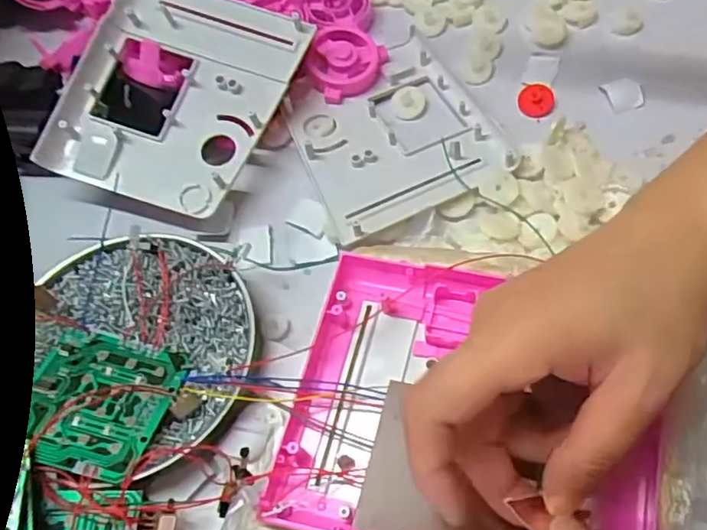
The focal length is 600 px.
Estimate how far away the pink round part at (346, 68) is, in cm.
40.2
